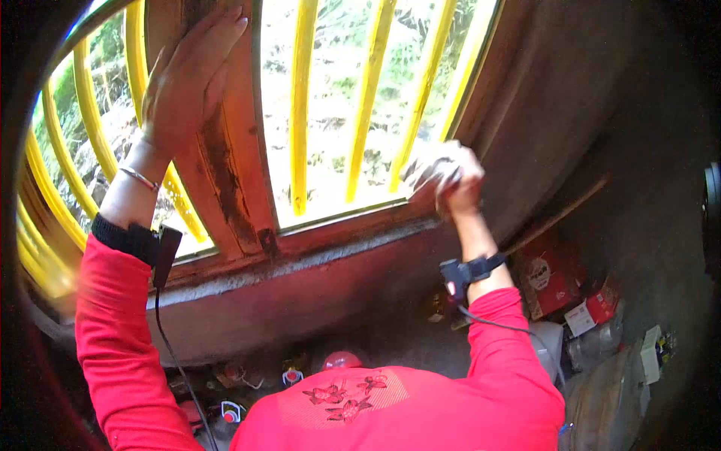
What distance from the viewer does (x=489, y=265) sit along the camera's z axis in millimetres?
328

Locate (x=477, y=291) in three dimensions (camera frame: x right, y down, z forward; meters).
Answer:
(0.177, 0.113, 0.337)

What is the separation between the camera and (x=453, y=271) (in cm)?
36.4

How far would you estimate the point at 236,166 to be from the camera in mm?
254

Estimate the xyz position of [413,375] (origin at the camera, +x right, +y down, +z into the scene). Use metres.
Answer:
(0.051, 0.177, 0.223)

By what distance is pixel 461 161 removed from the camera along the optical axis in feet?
1.124

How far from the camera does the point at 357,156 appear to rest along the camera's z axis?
0.406 m

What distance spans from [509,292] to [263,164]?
0.406m

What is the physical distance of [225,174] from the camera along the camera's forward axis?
0.253m

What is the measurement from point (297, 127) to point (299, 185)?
0.115 metres

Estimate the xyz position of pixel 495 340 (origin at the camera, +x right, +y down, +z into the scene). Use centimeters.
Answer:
(16.9, 15.8, 24.6)

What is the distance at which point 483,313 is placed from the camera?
310 mm

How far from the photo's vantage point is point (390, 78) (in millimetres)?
1717

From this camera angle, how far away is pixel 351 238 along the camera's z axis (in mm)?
491

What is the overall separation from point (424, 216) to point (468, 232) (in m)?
0.211
